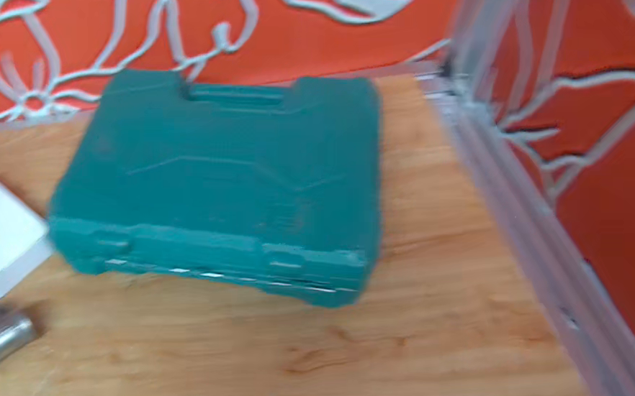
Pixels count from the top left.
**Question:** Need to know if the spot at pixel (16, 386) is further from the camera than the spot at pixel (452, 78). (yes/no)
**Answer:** no

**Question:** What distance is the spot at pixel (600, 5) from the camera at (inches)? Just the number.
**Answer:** 17.2

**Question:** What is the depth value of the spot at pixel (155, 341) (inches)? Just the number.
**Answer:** 12.8

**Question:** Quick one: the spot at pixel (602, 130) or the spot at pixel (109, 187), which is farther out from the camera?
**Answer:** spot at pixel (602, 130)

